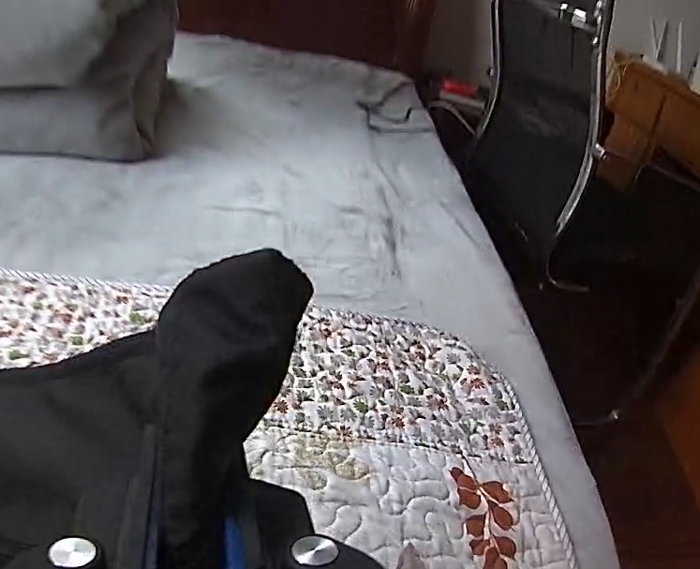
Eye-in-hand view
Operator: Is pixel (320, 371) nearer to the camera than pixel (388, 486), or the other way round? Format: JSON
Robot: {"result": "pixel (388, 486)"}
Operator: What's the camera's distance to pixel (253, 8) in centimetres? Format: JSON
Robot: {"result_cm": 154}
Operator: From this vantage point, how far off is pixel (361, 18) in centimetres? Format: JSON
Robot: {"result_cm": 160}
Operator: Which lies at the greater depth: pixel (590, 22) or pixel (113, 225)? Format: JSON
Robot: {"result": "pixel (590, 22)"}
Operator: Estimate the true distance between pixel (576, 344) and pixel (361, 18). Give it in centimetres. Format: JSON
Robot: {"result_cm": 108}
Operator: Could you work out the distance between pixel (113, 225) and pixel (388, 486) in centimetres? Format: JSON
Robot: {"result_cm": 45}
